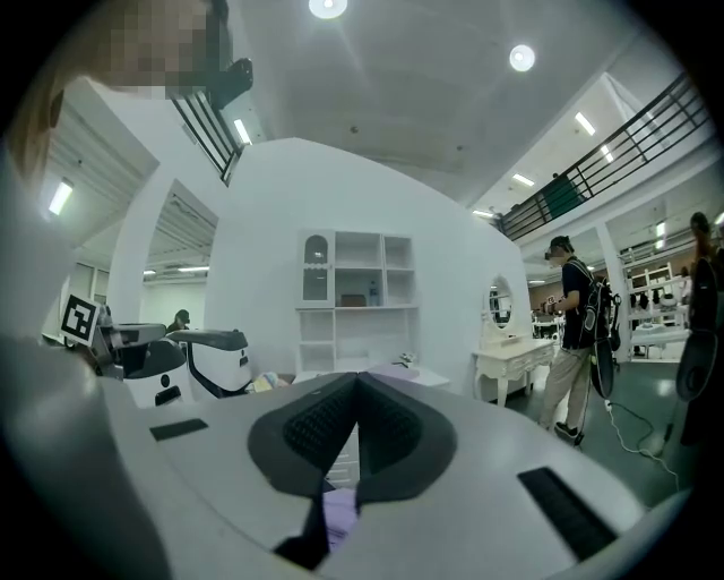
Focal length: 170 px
Do you think pixel (x=246, y=289) or pixel (x=378, y=177) is closer to the camera? Tell me briefly.
Between pixel (x=246, y=289) and pixel (x=378, y=177), the one closer to the camera is pixel (x=246, y=289).
Do you think pixel (x=424, y=182) or pixel (x=411, y=131) is closer to the camera? Tell me briefly.
Between pixel (x=424, y=182) and pixel (x=411, y=131), the one closer to the camera is pixel (x=411, y=131).
Do you think pixel (x=497, y=329) or pixel (x=363, y=175) is closer to the camera? Tell me briefly.
Between pixel (x=497, y=329) and pixel (x=363, y=175), the one closer to the camera is pixel (x=497, y=329).
Find the real distance, not the image one, between pixel (x=424, y=182) and pixel (x=411, y=131). (Unit: meters) Tell me briefly.
The segment joining pixel (x=424, y=182) and pixel (x=411, y=131) has a length of 1.87 m.
At what distance from the camera does pixel (x=348, y=236) appear (meters)? Tell me briefly.
Looking through the camera, pixel (x=348, y=236) is about 1.49 m away.
